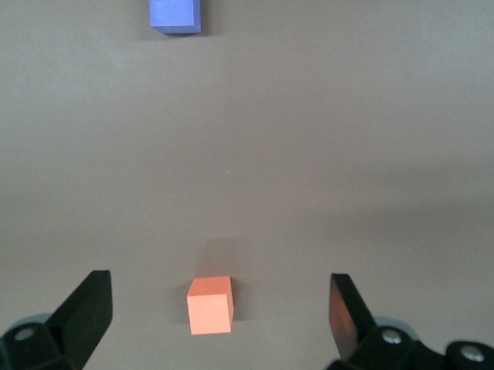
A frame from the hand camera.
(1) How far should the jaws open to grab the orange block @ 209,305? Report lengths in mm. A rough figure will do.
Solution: 68
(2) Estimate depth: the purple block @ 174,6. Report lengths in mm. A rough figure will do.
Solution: 494
